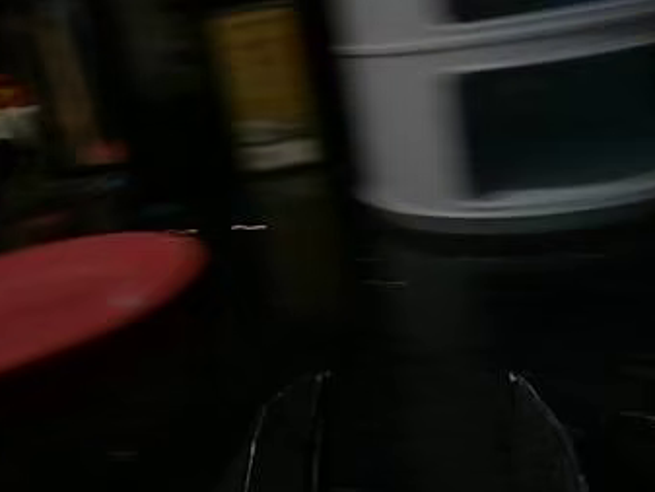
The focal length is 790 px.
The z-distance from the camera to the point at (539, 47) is 0.408 metres.
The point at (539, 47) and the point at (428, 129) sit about 0.075 metres from each other.
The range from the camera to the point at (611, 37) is 0.403 metres.
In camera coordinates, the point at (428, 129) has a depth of 0.447 metres.
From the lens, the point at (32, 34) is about 0.619 metres away.
